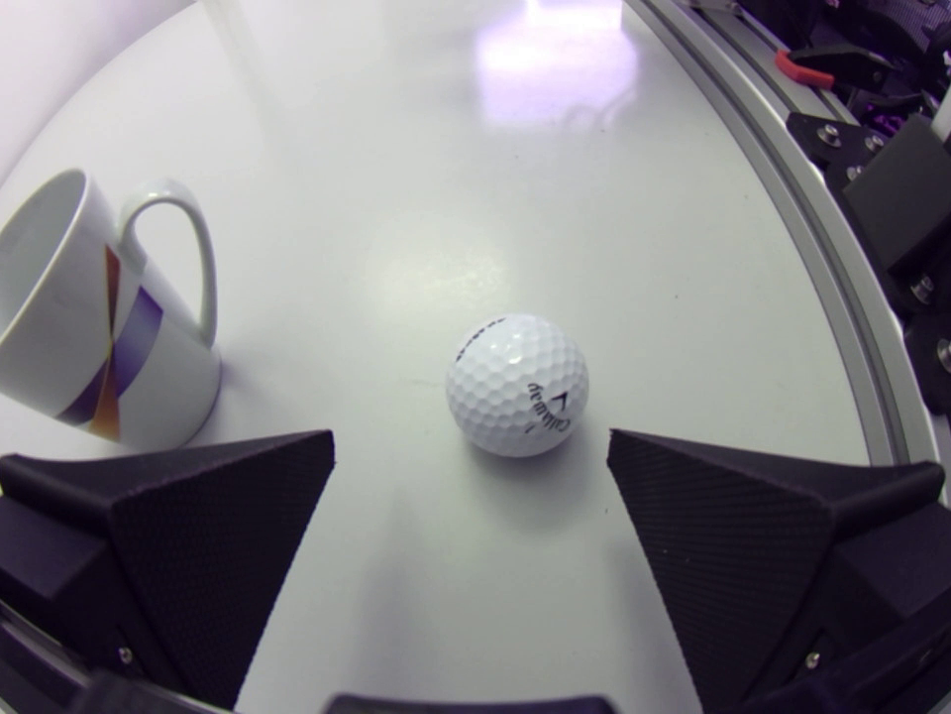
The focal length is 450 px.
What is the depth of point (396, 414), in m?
0.16
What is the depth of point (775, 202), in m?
0.19
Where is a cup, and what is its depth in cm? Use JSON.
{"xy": [81, 317], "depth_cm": 9.3}
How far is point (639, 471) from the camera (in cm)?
9.4
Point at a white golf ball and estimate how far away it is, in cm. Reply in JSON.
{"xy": [518, 385], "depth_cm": 11.6}
